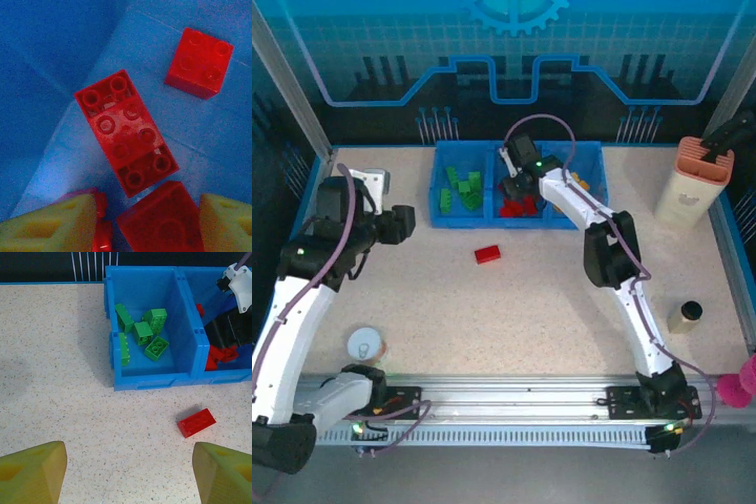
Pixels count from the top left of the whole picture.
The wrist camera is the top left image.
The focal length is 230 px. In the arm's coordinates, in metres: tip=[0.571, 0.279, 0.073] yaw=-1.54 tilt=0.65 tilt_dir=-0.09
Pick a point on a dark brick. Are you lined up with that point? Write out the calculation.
Dark brick: at (161, 227)
Going straight down, the gripper lands at: (146, 203)
Gap right in the picture: about 0.006 m
Gap up in the picture: about -0.009 m
Picture right, in the arm's axes = (cos(yaw), sin(yaw)) = (cos(-1.54), sin(-1.54)) = (0.031, -1.000)
Picture up, in the arm's axes = (-sin(yaw), cos(yaw)) = (1.000, 0.031)
Move = gap right * picture right + gap up * picture up = 0.006 * (0.031, -1.000) + (-0.009) * (1.000, 0.031) = (-0.009, -0.006) m
New position = tip + move = (0.571, 0.279) + (-0.009, -0.006) = (0.562, 0.273) m
Length of the move = sqrt((-0.009)^2 + (-0.006)^2) = 0.011 m
Lined up (within 0.02 m)? 0.011 < 0.02, so yes
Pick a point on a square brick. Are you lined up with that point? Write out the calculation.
Square brick: at (199, 62)
Going straight down, the gripper lands at: (146, 203)
Gap right in the picture: about 0.034 m
Gap up in the picture: about 0.074 m
Picture right, in the arm's axes = (cos(yaw), sin(yaw)) = (cos(-1.54), sin(-1.54)) = (0.031, -1.000)
Picture up, in the arm's axes = (-sin(yaw), cos(yaw)) = (1.000, 0.031)
Move = gap right * picture right + gap up * picture up = 0.034 * (0.031, -1.000) + 0.074 * (1.000, 0.031) = (0.075, -0.032) m
New position = tip + move = (0.571, 0.279) + (0.075, -0.032) = (0.646, 0.247) m
Length of the move = sqrt(0.075^2 + (-0.032)^2) = 0.082 m
Lined up (within 0.02 m)? 0.082 >= 0.02, so no
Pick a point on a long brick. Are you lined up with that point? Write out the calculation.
Long brick: at (126, 132)
Going straight down, the gripper lands at: (146, 203)
Gap right in the picture: about -0.008 m
Gap up in the picture: about 0.033 m
Picture right, in the arm's axes = (cos(yaw), sin(yaw)) = (cos(-1.54), sin(-1.54)) = (0.031, -1.000)
Picture up, in the arm's axes = (-sin(yaw), cos(yaw)) = (1.000, 0.031)
Move = gap right * picture right + gap up * picture up = -0.008 * (0.031, -1.000) + 0.033 * (1.000, 0.031) = (0.033, 0.009) m
New position = tip + move = (0.571, 0.279) + (0.033, 0.009) = (0.604, 0.288) m
Length of the move = sqrt(0.033^2 + 0.009^2) = 0.034 m
Lined up (within 0.02 m)? 0.034 >= 0.02, so no
